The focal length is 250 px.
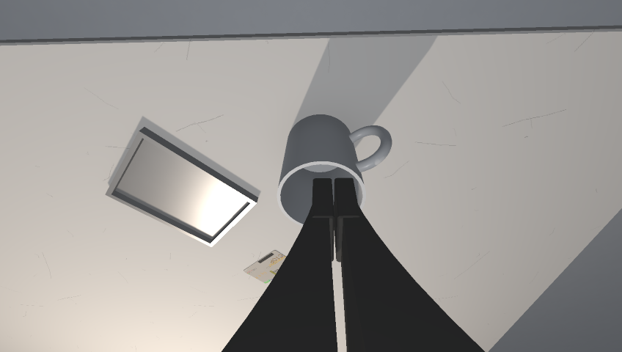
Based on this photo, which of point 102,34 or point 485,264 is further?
point 102,34

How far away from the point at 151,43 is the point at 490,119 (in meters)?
0.359

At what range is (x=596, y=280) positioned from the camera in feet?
5.951

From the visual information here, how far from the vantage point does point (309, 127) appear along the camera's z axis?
0.836ft

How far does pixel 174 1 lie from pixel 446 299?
1.200 m

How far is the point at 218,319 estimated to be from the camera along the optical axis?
55.6 cm

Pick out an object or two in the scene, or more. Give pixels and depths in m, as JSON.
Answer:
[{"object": "mug", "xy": [328, 149], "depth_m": 0.216}, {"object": "card", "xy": [266, 267], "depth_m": 0.442}, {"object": "tray", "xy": [178, 189], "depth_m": 0.340}]

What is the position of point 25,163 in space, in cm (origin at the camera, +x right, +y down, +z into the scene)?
(-36.5, -1.6, 32.3)

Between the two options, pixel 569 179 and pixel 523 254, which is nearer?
pixel 569 179

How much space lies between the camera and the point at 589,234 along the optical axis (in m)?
0.383

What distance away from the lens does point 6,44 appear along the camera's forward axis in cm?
24.4

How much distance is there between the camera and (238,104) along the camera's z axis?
274mm

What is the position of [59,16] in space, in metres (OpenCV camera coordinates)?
(-0.914, -0.581, 0.920)

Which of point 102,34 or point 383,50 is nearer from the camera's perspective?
point 383,50

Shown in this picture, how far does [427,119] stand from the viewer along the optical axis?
0.923 ft

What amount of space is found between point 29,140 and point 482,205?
0.585 meters

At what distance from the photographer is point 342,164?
7.97 inches

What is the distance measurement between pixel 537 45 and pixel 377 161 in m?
0.192
